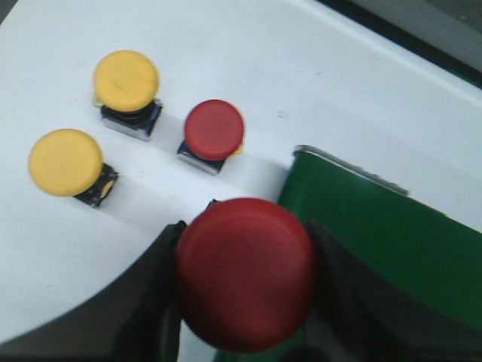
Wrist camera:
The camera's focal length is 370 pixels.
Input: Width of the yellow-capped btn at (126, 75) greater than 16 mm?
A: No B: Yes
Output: B: Yes
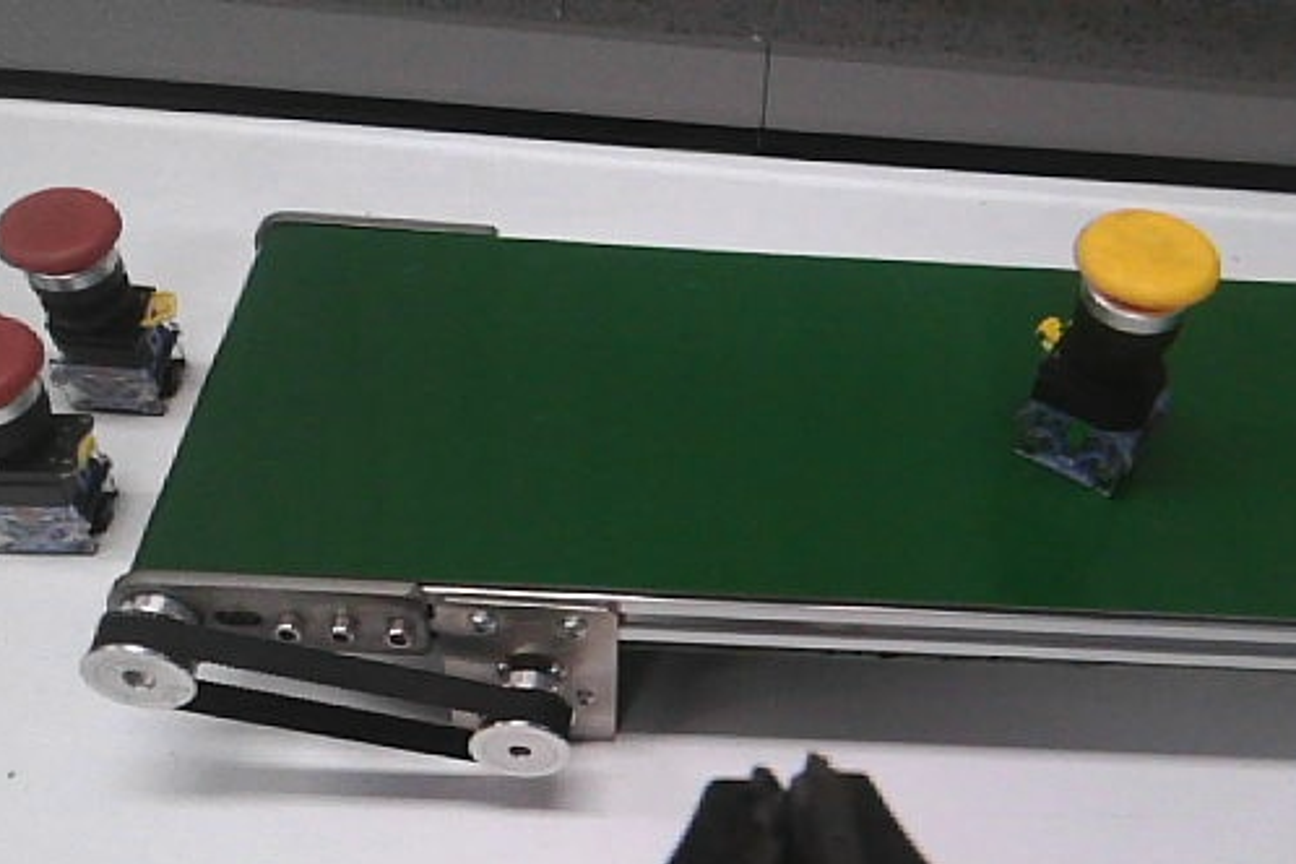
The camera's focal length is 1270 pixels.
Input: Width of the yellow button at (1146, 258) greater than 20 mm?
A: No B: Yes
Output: B: Yes
